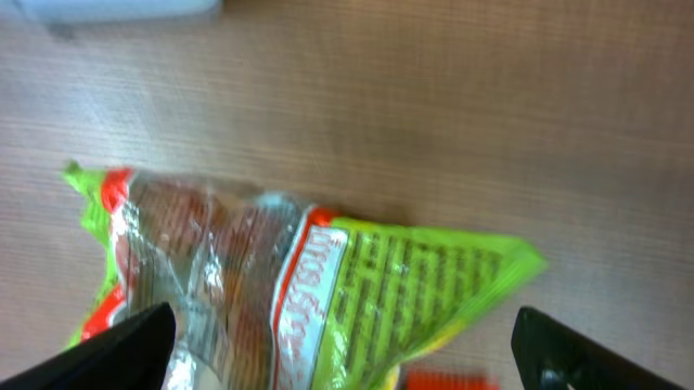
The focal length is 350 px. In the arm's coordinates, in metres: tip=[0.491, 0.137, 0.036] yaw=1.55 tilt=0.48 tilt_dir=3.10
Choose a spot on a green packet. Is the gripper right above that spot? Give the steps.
Green packet: pixel (317, 296)
Spot straight below the gripper: (342, 289)
Gap right in the image ~ -0.010 m
Gap up in the image ~ -0.003 m
Image right, in the arm's axes = (cos(yaw), sin(yaw)) = (cos(1.55), sin(1.55)) = (0.021, 1.000)
Image up, in the arm's axes = (-sin(yaw), cos(yaw)) = (-1.000, 0.021)
Move = gap right * image right + gap up * image up = -0.010 * (0.021, 1.000) + (-0.003) * (-1.000, 0.021) = (0.003, -0.010) m
New position = tip + move = (0.491, 0.137) + (0.003, -0.010) = (0.494, 0.127) m
Distance to move = sqrt(0.003**2 + (-0.010)**2) = 0.010 m
Lined up (within 0.02 m)? 0.010 < 0.02, so yes
